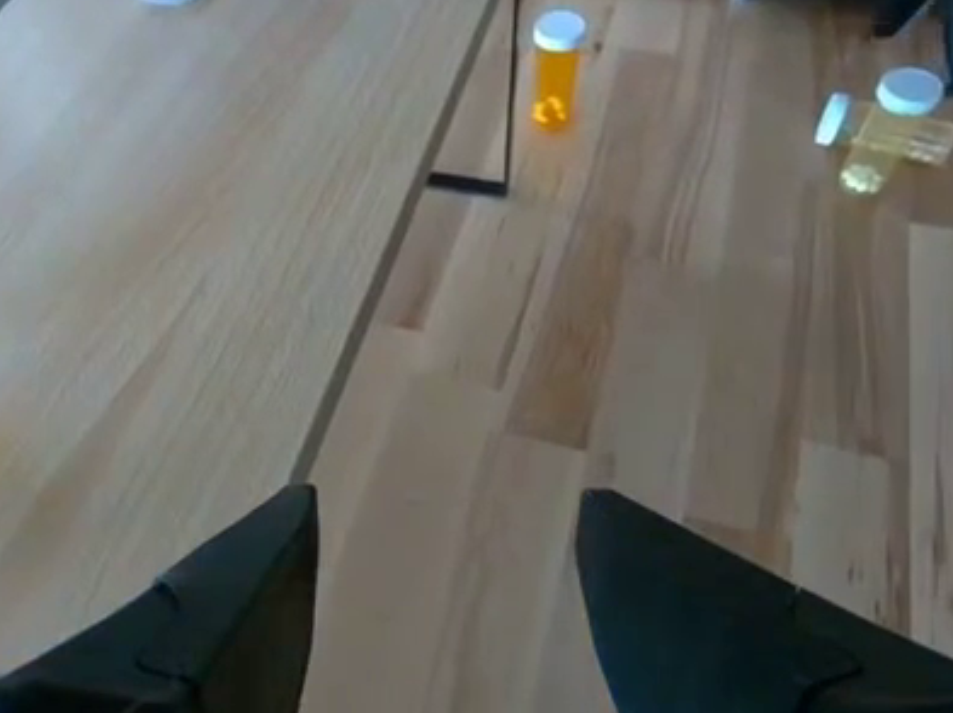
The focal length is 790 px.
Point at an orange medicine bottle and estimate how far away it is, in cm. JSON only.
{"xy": [561, 23], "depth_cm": 41.7}
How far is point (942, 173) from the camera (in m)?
0.414
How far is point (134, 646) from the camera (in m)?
0.062
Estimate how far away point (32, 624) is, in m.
0.183
